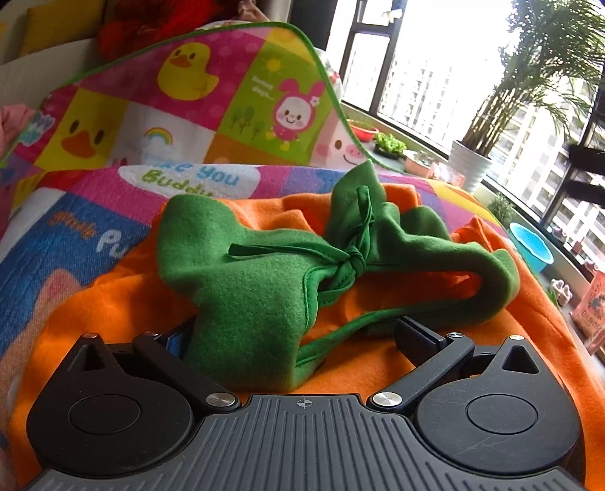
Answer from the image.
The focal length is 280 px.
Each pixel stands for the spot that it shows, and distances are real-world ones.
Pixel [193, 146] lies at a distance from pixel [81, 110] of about 0.277 m.
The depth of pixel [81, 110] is 0.384 m.
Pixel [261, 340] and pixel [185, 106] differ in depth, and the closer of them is pixel [261, 340].
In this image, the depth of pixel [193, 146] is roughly 0.424 m.
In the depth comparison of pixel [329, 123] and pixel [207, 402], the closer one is pixel [207, 402].
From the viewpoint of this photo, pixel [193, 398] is 0.066 m away.
